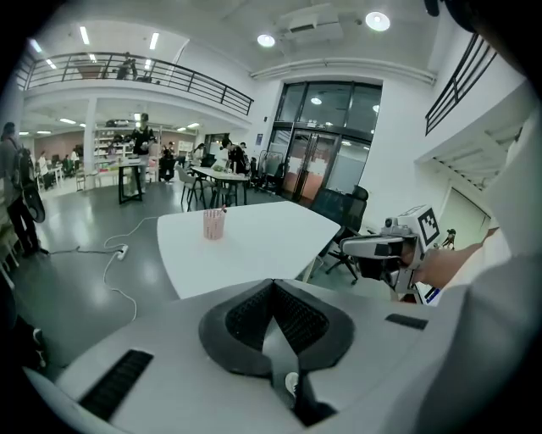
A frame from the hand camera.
> depth of point 352,203
[meters] Format: JSON
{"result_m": 1.51}
> How far into the scene is point 348,176, counting from the camera (meters)? Format: JSON
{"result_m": 3.40}
> Which of point 185,141 and point 214,236 is at the greater distance from the camera? Format: JSON
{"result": "point 185,141"}
